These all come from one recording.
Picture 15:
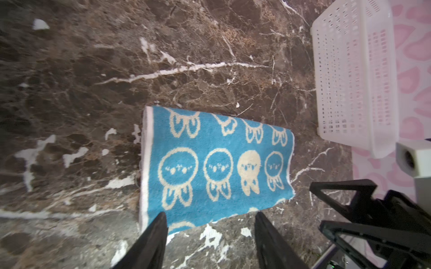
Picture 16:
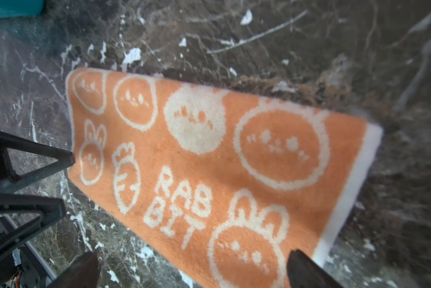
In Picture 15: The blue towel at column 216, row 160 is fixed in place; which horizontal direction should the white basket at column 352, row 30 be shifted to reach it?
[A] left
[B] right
A
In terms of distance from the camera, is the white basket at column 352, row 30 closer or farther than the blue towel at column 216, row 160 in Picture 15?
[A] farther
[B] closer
A
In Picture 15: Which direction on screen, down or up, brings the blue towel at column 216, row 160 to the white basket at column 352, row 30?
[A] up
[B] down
A
